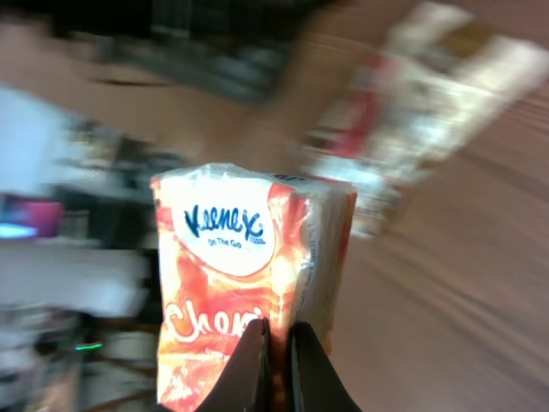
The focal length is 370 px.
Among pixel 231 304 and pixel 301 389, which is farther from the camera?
pixel 231 304

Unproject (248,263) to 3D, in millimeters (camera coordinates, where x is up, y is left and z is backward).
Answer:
(-15, 7, -97)

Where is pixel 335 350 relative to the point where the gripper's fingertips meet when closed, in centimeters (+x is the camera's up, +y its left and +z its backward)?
(-11.3, -6.0, -28.1)

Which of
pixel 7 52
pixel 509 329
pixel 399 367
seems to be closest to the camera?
pixel 509 329

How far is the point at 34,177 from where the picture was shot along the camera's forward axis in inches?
128.57

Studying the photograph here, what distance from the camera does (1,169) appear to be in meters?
3.171

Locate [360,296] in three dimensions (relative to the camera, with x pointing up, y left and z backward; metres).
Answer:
(-0.091, -0.087, -0.369)

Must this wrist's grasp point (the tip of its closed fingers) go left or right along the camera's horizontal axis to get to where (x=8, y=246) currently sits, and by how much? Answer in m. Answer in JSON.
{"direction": "left", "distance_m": 0.283}

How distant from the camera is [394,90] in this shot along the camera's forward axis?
0.381 meters

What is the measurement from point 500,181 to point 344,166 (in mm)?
147

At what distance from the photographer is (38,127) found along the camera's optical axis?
3140 millimetres

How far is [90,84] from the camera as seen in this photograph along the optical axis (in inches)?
32.84

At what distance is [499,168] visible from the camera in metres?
0.289

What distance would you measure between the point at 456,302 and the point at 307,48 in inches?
18.97

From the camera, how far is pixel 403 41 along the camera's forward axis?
1.394 feet

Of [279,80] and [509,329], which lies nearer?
[509,329]

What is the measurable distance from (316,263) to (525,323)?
0.228 meters

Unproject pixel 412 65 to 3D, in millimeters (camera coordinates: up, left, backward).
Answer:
(140, -138, -365)

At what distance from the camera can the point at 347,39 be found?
20.68 inches

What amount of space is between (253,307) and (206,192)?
3.3 centimetres

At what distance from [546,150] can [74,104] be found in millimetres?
900

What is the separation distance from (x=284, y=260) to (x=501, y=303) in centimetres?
24.0

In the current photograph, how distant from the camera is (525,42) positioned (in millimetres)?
298

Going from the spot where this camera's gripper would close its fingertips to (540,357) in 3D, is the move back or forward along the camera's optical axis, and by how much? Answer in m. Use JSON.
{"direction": "forward", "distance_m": 0.137}

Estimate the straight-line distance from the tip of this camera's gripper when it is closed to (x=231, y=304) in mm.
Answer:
18

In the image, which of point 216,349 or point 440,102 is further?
point 440,102

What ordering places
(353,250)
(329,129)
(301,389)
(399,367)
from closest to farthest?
1. (301,389)
2. (399,367)
3. (353,250)
4. (329,129)
